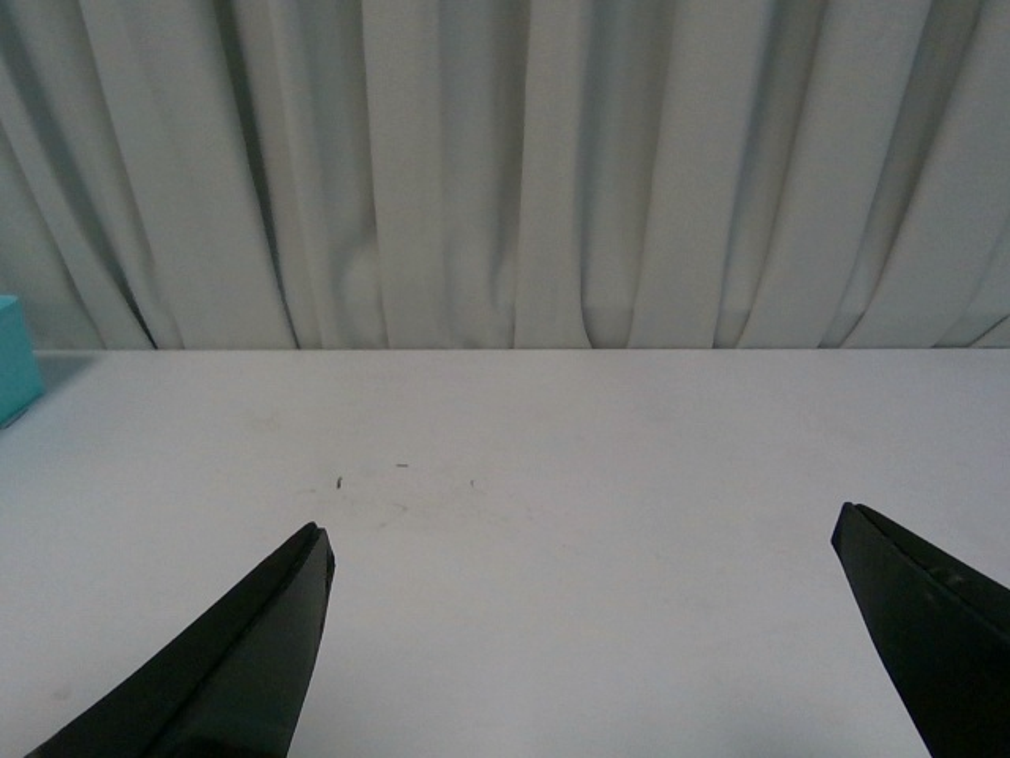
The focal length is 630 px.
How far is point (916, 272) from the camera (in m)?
0.608
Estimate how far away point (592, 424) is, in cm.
58.9
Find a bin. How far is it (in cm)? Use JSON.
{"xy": [13, 356], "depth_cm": 57.4}
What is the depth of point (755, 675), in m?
0.370
